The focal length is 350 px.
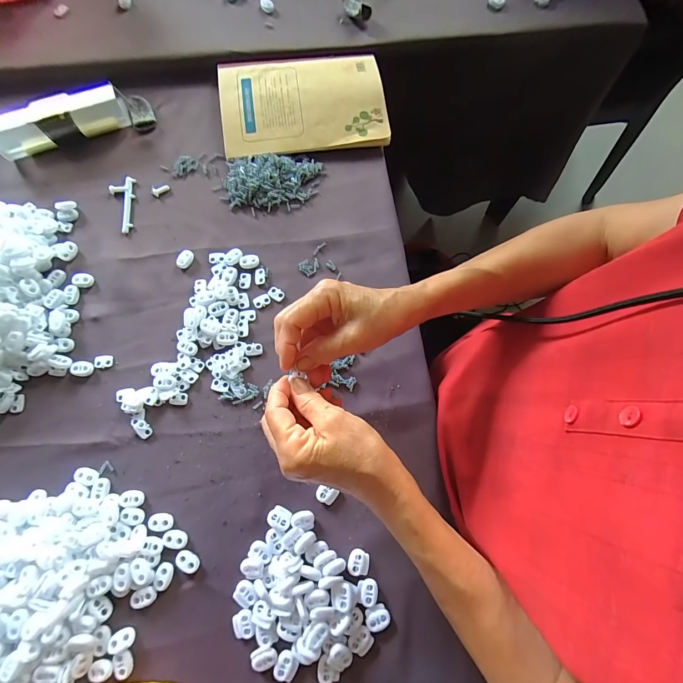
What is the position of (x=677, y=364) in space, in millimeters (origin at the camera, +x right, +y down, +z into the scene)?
(188, 13, 194)

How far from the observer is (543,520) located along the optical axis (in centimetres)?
23.0

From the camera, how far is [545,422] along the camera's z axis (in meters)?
0.27

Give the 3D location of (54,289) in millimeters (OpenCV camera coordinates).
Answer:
(-320, -58, 384)

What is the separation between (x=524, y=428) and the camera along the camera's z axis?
0.28m

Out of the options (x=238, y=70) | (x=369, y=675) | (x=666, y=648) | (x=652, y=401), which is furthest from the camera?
(x=238, y=70)

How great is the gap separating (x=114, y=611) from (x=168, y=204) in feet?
1.41

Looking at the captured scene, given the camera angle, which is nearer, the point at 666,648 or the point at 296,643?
the point at 666,648

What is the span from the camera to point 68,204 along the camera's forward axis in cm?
41.7

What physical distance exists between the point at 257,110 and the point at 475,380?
0.43 meters

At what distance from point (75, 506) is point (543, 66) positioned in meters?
0.81

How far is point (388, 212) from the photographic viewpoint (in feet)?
1.40

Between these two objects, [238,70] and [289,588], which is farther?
[238,70]

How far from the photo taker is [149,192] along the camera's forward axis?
42.6 cm

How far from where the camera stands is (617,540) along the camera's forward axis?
17.7cm

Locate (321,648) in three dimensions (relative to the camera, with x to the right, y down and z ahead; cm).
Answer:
(-1.7, 27.1, 30.5)

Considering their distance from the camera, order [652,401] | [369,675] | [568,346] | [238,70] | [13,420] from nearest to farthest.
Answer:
[652,401]
[568,346]
[369,675]
[13,420]
[238,70]

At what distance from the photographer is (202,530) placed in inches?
13.11

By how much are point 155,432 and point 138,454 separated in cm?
2.5

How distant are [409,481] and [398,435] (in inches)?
4.13

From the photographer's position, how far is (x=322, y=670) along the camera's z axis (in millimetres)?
298

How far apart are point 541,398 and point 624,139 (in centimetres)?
97.1
